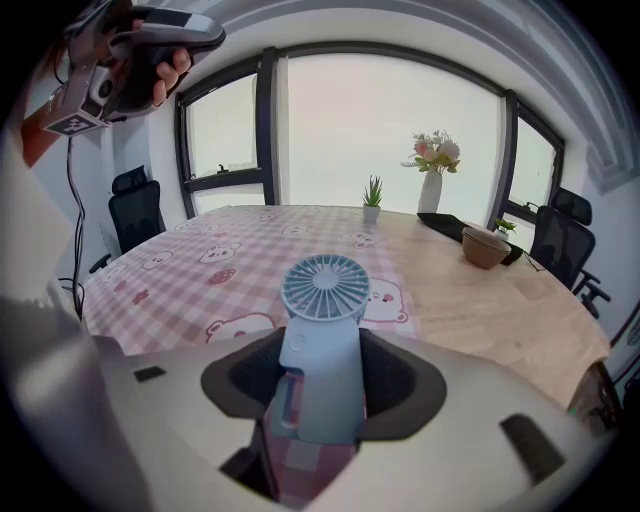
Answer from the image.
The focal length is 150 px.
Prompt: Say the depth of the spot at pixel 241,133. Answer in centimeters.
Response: 83.1 cm

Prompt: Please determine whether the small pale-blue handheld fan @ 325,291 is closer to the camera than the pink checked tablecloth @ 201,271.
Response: yes

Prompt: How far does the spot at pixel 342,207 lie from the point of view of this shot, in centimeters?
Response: 62.5 cm

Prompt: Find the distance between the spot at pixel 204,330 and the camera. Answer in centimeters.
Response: 12.8 cm

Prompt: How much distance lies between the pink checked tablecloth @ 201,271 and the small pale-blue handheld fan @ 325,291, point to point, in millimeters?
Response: 240 mm

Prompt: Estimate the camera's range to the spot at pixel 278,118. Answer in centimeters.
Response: 76.8 cm

